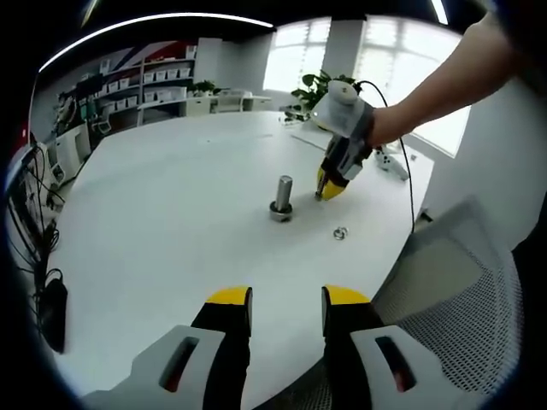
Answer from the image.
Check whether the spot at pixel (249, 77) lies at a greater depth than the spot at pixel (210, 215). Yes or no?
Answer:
Yes
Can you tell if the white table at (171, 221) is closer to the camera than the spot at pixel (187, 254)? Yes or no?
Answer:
No
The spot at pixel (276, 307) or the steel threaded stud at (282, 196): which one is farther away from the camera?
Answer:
The steel threaded stud at (282, 196)
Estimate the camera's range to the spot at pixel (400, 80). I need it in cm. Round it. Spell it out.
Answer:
One hundred sixty-nine centimetres
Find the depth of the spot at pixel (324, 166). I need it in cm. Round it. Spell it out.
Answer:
Thirty-three centimetres
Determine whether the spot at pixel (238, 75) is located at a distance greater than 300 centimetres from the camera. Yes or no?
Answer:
Yes
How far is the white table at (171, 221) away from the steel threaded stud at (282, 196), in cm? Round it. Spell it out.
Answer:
Eighteen centimetres
